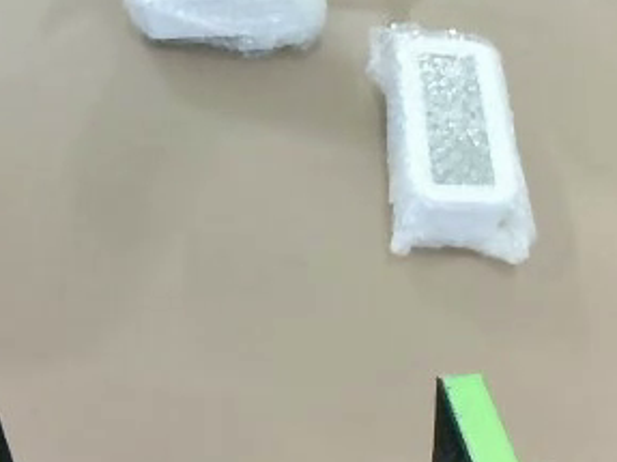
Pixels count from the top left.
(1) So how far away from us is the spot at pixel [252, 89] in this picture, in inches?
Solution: 23.2
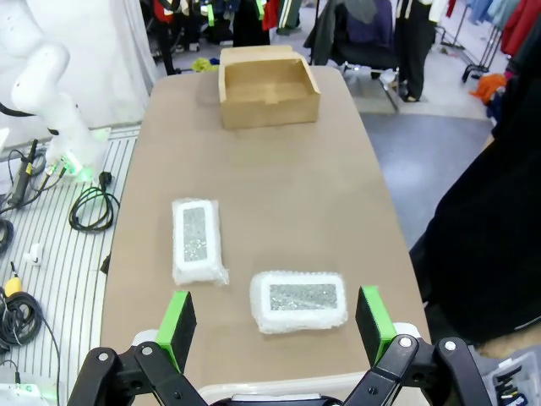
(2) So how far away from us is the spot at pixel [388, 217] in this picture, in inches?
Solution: 24.3
